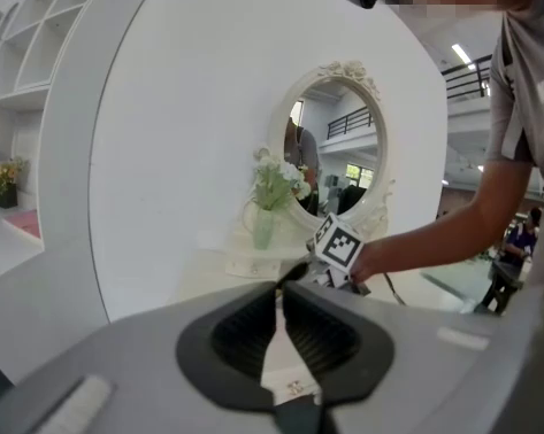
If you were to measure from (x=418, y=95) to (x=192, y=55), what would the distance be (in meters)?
1.124

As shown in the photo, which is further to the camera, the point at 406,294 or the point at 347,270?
the point at 406,294

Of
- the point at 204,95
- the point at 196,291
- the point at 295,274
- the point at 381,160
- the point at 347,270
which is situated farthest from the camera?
the point at 381,160

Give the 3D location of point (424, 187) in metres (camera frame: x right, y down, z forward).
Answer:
(0.863, -0.142, 0.773)

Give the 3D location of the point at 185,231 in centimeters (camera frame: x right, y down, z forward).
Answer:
(-33.0, 6.0, 62.8)

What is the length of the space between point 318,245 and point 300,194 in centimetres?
26.0

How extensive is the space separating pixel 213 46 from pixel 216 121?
31.2cm

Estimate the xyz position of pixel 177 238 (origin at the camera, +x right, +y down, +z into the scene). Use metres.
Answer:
(-0.366, 0.089, 0.630)

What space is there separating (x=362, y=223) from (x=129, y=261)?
102.6 cm

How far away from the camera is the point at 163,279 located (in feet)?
2.193

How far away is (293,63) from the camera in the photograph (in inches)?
20.00

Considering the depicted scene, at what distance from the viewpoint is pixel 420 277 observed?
68.4 centimetres

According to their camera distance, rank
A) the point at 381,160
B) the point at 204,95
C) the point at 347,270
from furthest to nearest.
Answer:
1. the point at 381,160
2. the point at 204,95
3. the point at 347,270

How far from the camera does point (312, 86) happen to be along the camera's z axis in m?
0.533

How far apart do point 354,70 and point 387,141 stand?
13.36 inches

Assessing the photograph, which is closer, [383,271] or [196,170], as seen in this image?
[383,271]

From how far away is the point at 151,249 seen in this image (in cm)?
62.6

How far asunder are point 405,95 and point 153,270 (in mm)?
1447

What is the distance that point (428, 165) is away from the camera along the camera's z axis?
744mm

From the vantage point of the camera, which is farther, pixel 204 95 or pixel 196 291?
pixel 204 95

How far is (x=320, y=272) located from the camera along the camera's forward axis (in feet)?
0.933

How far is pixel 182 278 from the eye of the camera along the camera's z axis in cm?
47.1

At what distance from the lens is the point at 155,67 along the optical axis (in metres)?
0.432
